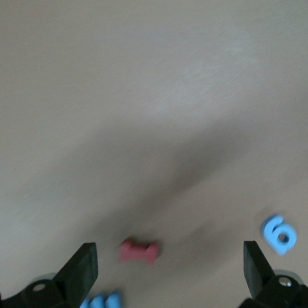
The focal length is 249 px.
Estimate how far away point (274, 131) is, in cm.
22.0
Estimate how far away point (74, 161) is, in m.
0.214
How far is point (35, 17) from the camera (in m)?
0.199
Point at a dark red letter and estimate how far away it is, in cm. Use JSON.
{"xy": [139, 251], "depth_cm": 21.9}
